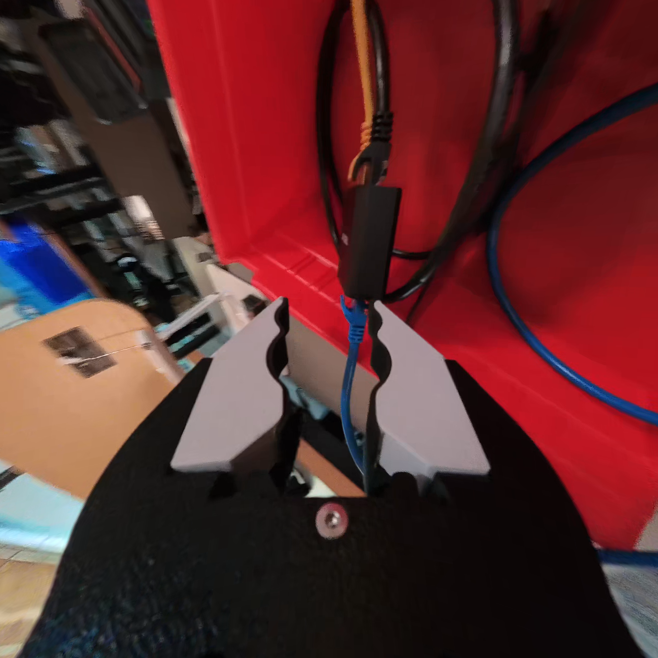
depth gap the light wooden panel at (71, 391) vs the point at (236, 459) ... 301 mm.
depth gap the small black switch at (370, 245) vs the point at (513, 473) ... 72 mm.
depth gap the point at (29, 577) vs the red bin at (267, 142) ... 3513 mm.
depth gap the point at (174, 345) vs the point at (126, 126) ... 1866 mm.
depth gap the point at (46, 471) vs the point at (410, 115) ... 232 mm.
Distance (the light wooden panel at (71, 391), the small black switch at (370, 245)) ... 445 mm.
